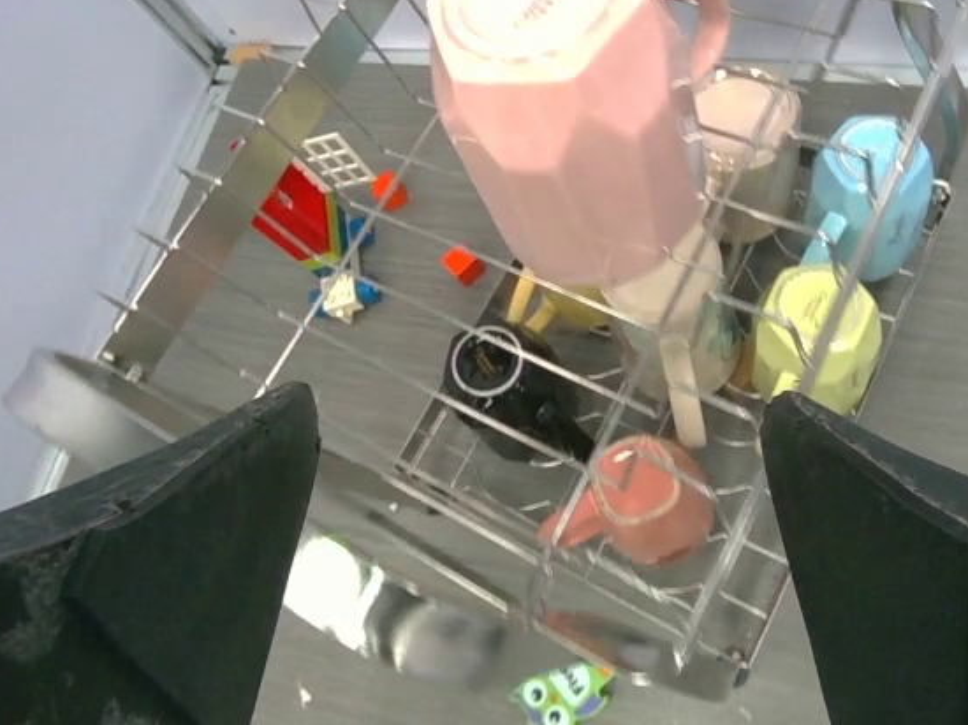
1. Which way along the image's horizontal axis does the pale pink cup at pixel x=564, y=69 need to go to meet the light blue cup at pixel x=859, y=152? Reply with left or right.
right
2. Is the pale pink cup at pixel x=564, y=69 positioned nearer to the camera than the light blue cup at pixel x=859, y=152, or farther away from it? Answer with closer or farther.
closer
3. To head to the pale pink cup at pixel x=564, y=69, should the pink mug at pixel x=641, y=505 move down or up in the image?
up
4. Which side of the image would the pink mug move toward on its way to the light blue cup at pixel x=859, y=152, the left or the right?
right
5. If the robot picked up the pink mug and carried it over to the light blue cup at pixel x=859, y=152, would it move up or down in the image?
up
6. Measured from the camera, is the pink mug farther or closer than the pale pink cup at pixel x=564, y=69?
farther
